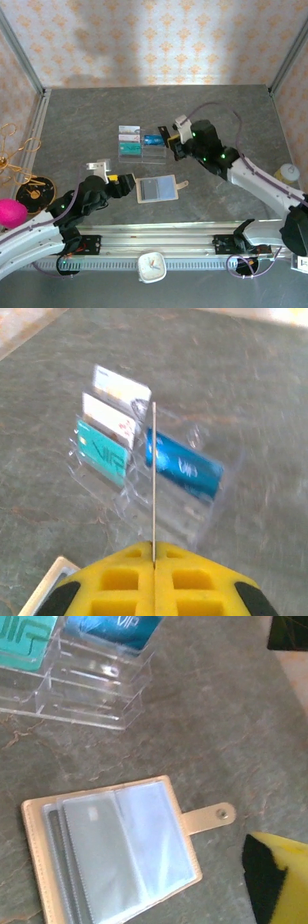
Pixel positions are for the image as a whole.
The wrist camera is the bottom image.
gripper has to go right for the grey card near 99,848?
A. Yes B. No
B
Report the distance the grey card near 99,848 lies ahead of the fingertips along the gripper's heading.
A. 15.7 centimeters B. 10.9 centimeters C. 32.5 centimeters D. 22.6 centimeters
B
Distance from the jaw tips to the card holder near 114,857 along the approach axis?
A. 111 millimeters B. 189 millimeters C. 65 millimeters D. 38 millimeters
A
